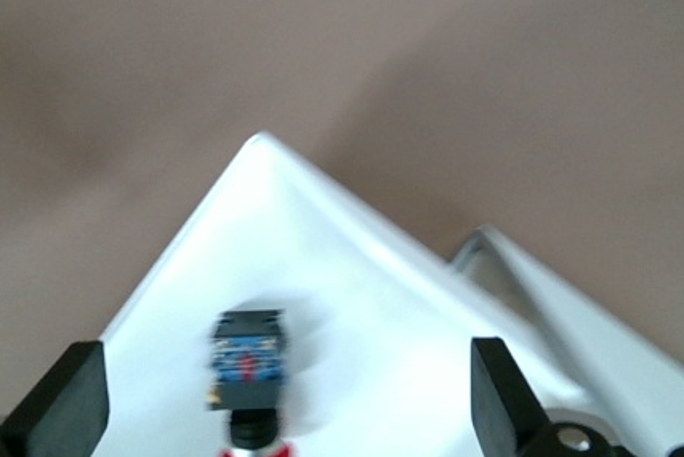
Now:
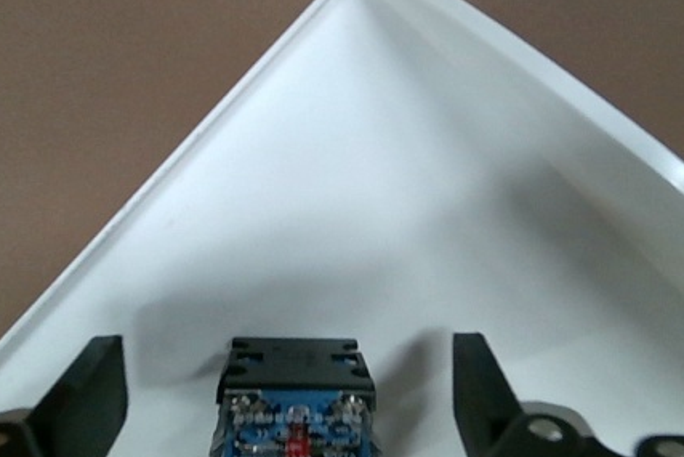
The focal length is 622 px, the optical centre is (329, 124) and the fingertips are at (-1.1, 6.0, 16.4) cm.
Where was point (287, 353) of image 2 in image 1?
[243, 319]
